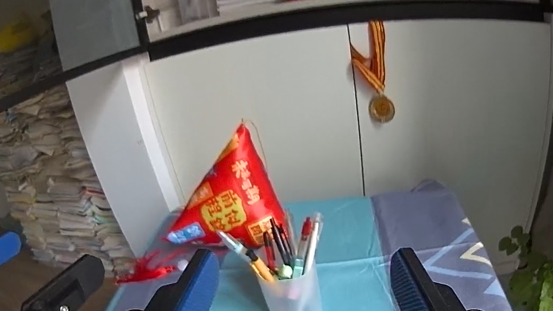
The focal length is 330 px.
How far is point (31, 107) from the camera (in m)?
0.88
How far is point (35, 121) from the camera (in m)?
0.91
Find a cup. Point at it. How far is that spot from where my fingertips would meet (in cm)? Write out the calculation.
Where the fingertips would meet: pixel (308, 257), depth ≈ 12.9 cm
Cup: pixel (292, 302), depth ≈ 35.4 cm
Ahead = object depth - fingertip depth = 35.4 - 12.9 = 22.5 cm
Right of the fingertips ≈ -1.7 cm
Down from the fingertips ≈ 11.8 cm
Total distance = √(ahead² + right² + down²) = √(22.5² + (-1.7)² + 11.8²) = 25.5 cm
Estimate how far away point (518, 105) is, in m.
0.70
